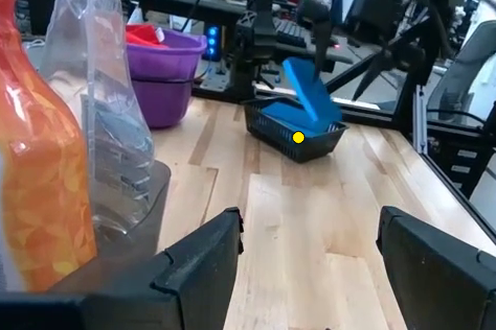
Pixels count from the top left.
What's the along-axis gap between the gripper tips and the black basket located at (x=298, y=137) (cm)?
Around 39.1 centimetres.
